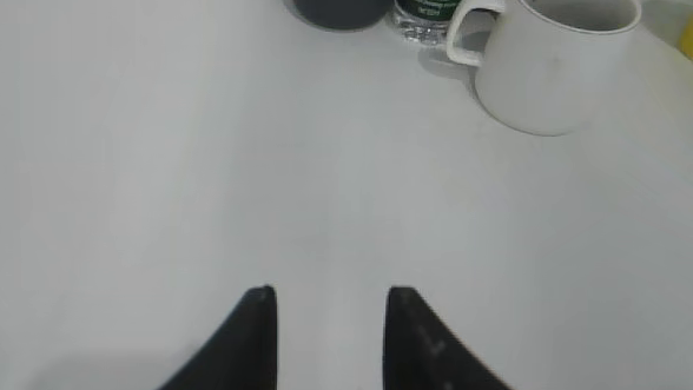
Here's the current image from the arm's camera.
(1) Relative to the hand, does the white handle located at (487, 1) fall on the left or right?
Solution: Pretty sure it's right.
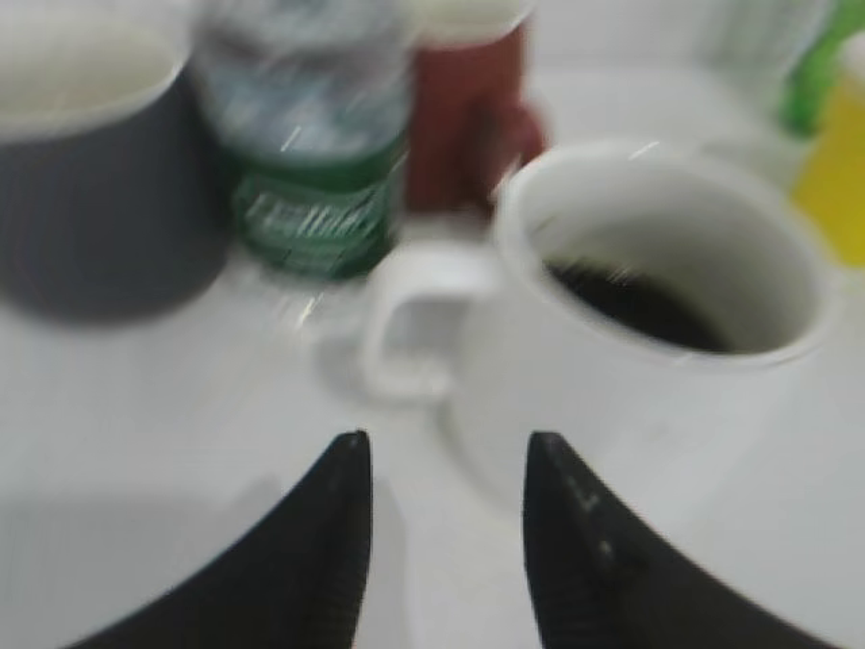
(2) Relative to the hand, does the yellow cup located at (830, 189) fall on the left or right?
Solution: Pretty sure it's right.
